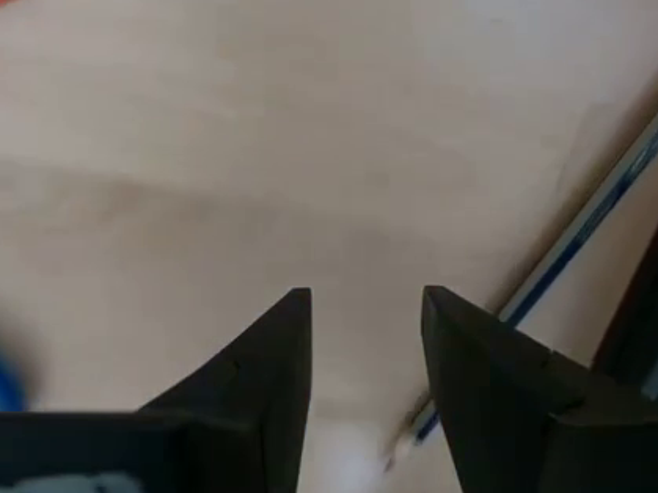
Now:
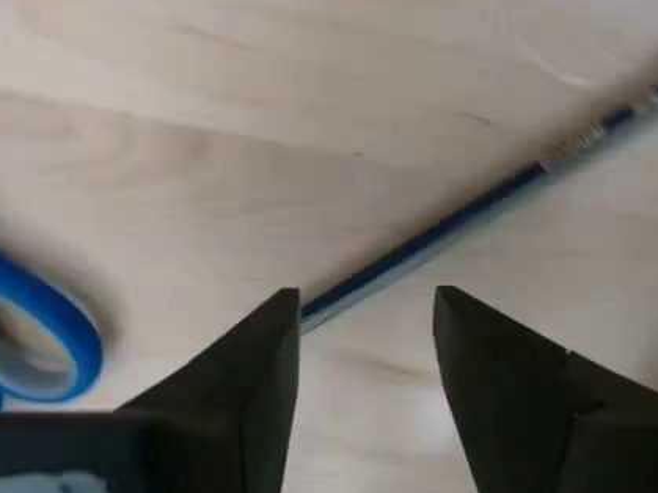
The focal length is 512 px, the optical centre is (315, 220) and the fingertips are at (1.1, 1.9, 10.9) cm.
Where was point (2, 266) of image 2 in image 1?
out of view
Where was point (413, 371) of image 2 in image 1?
[324, 409]
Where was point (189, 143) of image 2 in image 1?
[115, 196]
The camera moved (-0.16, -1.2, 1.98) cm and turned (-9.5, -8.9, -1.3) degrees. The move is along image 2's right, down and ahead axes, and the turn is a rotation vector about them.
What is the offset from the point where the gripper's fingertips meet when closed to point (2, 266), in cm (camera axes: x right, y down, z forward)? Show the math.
In image 1: out of view, so can't triangulate
Estimated depth ≈ 13.3 cm
Right of the camera = (x − centre x) × depth ÷ focal length = (2 − 315) × 13.3 ÷ 512 = -8.1 cm
Down from the camera = (y − centre y) × depth ÷ focal length = (266 − 220) × 13.3 ÷ 512 = 1.2 cm
Offset = (right, down, depth) − fingertips = (-8.1, 1.2, 13.3) − (1.1, 1.9, 10.9) = (-9.2, -0.7, 2.4) cm
Is that point where the fingertips would close? no
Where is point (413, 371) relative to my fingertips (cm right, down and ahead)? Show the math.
In image 1: (324, 409)
Lens distortion: small
Without the rotation = (324, 409) rotated by (9.5, 8.9, 1.3) degrees = (399, 320)
Shift in y = 320 − 371 = -51 px
Pixels from centre = 320 − 220 = 100 px
Depth = (focal length × move down − pixels from centre × move ahead) ÷ shift = (512 × (-1.2) − 100 × 1.98) ÷ (-51) = (-614.4 − 198) ÷ (-51) = -812.4 ÷ (-51) = 15.9 cm
Right of the camera = (x − centre x) × depth ÷ focal length = (413 − 315) × 15.9 ÷ 512 = 3.0 cm
Down from the camera = (y − centre y) × depth ÷ focal length = (371 − 220) × 15.9 ÷ 512 = 4.7 cm
Offset = (right, down, depth) − fingertips = (3.0, 4.7, 15.9) − (1.1, 1.9, 10.9) = (1.9, 2.8, 5.0) cm
Is that point where the fingertips would close? no
